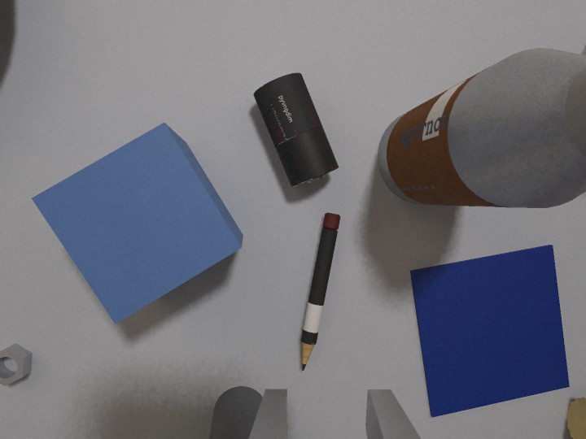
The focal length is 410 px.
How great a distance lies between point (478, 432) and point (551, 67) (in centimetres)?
21.0

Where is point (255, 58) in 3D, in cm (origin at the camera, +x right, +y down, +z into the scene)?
(-2.0, -8.4, 21.5)

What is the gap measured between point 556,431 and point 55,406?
0.929 ft

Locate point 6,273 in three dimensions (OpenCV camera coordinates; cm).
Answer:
(-14.4, 2.7, 20.7)

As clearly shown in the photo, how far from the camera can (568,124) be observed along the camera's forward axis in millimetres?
106

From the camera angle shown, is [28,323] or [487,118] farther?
[28,323]

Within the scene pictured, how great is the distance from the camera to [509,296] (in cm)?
23.4

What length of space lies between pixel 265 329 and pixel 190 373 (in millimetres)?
46

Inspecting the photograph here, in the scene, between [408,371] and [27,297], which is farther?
[408,371]

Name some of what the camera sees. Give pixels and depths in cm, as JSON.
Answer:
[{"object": "battery", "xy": [295, 129], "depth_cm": 19.3}, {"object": "pen", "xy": [319, 284], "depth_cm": 21.6}, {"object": "bottle", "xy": [495, 137], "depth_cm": 12.5}, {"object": "cube", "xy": [140, 221], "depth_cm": 15.8}, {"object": "nut", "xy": [20, 361], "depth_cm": 20.2}, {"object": "tile", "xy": [490, 329], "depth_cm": 23.4}]

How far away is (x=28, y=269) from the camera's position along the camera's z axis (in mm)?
208

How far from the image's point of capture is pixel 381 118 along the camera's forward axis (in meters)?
0.224

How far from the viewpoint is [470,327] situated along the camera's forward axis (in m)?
0.233

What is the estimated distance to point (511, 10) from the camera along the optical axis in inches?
9.01

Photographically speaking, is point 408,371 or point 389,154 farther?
point 408,371

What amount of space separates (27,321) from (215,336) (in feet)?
0.311

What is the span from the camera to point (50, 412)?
0.213 m

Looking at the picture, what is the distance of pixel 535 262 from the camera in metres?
0.235
